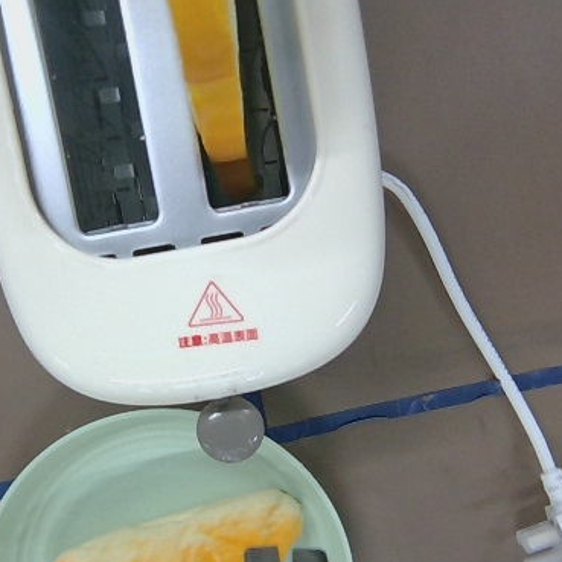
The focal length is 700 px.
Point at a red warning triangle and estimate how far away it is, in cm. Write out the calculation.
Position in the image: (213, 311)
Opposite edges: (212, 282), (217, 323)
Apparent span = sqrt((217 - 212)**2 + (323 - 282)**2) = 41 px
True span ~ 1.3 cm
Distance from the camera = focal length * true span / apparent span = 700 * 1.3 / 41 = 22.2 cm
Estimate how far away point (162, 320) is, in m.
0.223
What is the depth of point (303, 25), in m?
0.213
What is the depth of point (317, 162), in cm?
21.7
